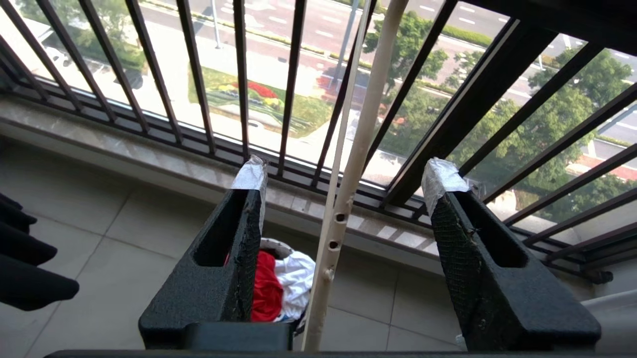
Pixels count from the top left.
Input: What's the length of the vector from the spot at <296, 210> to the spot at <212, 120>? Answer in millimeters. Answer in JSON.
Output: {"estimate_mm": 411}
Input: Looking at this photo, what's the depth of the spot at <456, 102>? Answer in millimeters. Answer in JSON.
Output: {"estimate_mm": 710}
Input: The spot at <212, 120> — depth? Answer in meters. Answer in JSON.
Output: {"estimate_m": 1.049}
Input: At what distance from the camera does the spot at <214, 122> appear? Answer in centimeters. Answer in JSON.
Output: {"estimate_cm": 105.3}
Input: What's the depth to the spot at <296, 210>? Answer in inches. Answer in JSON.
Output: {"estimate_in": 44.8}
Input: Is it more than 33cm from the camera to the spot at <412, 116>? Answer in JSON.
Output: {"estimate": true}
